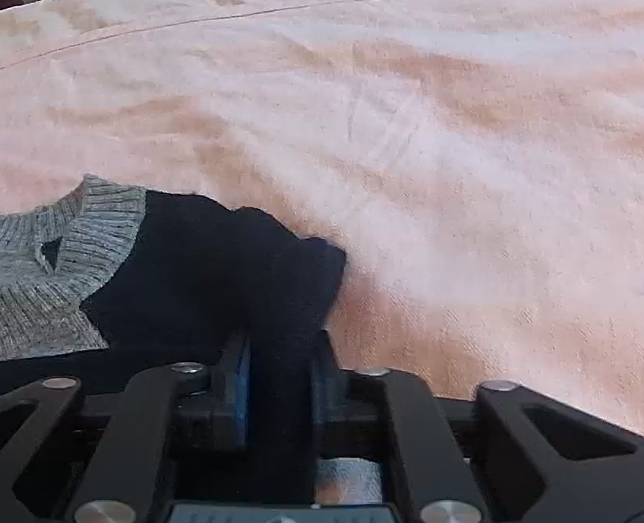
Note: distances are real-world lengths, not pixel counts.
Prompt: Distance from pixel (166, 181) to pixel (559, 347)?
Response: 16 centimeters.

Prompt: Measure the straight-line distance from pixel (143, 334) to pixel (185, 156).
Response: 10 centimeters.

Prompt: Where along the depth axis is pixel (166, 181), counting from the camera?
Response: 23 centimeters.

